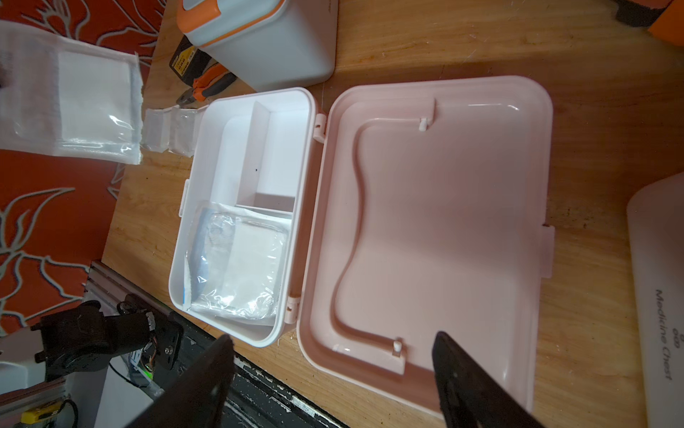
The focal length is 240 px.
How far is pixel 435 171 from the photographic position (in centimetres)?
20.2

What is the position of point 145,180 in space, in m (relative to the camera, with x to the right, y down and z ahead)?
(-0.470, -0.075, 0.559)

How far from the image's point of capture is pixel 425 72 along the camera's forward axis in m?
0.31

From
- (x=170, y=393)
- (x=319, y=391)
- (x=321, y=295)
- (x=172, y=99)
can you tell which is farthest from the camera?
(x=172, y=99)

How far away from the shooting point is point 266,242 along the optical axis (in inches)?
9.28

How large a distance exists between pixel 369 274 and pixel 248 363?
280 mm

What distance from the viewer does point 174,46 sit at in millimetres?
583

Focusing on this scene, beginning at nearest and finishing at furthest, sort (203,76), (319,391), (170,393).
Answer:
(170,393)
(319,391)
(203,76)

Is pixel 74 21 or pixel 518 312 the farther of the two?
pixel 74 21

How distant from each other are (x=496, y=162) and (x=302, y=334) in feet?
0.66

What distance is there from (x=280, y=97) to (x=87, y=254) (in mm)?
724

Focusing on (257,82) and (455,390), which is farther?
(257,82)

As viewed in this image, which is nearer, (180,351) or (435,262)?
(435,262)

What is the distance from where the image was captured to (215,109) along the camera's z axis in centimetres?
27.9

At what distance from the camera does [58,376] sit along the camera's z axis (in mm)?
340

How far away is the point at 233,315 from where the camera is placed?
0.755 ft

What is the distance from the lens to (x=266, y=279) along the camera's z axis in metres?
0.23

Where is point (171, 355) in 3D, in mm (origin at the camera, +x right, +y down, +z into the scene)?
(-305, 234, 424)

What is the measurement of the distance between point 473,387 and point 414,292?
12.6 cm

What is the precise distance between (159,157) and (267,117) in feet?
1.46

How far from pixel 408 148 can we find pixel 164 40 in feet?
2.48

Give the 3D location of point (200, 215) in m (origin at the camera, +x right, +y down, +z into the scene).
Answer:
(-0.168, 0.002, 0.280)

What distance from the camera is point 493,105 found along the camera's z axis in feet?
0.62
